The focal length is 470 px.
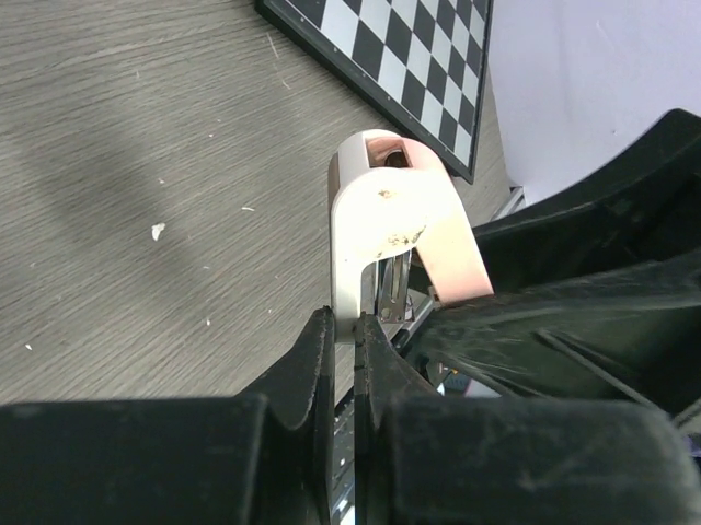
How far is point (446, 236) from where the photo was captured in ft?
0.415

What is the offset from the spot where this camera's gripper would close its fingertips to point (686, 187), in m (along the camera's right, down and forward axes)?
(0.120, -0.045, 0.015)

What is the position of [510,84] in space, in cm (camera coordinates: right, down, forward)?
(21.6, -23.9, 63.5)

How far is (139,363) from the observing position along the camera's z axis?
251mm

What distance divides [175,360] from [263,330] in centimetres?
6.6

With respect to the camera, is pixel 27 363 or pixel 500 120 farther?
pixel 500 120

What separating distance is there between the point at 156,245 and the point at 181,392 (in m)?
0.085

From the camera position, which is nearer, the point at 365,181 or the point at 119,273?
the point at 365,181

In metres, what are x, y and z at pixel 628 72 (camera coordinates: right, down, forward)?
(0.330, -0.226, 0.559)

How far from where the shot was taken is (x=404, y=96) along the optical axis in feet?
1.355

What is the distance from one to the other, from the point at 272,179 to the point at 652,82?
0.491 meters

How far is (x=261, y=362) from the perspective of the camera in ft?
1.042

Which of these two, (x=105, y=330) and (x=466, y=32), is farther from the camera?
(x=466, y=32)

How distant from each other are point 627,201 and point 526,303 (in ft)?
0.210

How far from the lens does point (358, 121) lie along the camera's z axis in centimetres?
39.7

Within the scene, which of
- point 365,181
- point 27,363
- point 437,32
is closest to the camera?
point 365,181

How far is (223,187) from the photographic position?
0.291 meters

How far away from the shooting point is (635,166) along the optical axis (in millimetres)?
167

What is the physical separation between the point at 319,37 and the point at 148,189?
0.162 metres

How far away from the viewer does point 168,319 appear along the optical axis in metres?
0.264

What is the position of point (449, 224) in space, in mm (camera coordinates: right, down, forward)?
(26, -10, 124)

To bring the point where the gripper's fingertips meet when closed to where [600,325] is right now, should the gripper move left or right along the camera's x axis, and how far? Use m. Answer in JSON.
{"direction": "right", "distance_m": 0.076}

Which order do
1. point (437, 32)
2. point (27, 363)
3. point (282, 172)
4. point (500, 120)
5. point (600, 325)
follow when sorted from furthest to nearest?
1. point (500, 120)
2. point (437, 32)
3. point (282, 172)
4. point (27, 363)
5. point (600, 325)

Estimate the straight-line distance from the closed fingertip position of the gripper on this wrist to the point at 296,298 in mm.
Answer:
197

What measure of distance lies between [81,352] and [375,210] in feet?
0.601

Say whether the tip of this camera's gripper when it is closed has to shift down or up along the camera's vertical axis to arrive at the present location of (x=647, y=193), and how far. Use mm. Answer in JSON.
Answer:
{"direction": "up", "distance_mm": 43}

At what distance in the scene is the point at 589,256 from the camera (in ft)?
0.574
